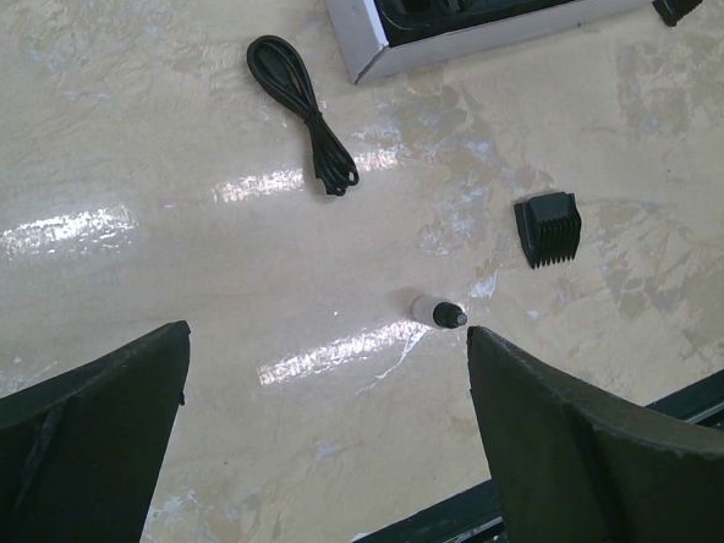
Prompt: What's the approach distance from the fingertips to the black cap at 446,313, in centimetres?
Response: about 9.1 cm

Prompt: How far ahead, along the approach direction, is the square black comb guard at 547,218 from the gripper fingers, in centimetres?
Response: about 17.3 cm

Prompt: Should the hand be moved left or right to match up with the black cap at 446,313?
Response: right

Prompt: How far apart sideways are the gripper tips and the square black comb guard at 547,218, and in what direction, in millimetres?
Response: right by 154 mm

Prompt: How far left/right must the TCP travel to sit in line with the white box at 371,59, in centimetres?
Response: right by 2.0 cm

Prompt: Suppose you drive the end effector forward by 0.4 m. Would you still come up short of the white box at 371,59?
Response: no

